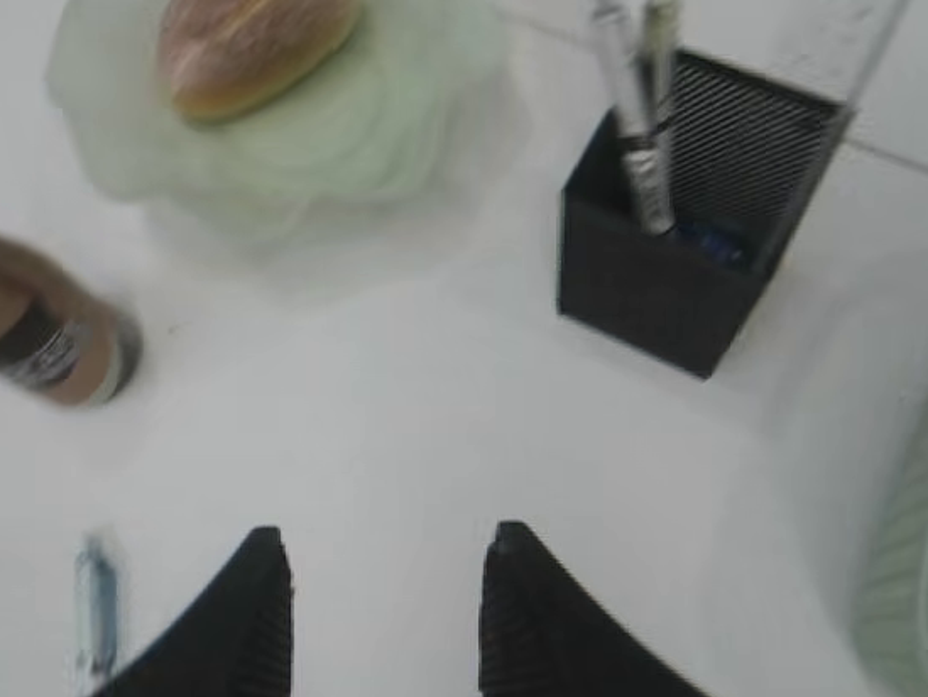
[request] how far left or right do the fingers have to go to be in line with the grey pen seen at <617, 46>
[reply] 3.1in right
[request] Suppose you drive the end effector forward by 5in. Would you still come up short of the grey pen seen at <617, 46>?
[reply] yes
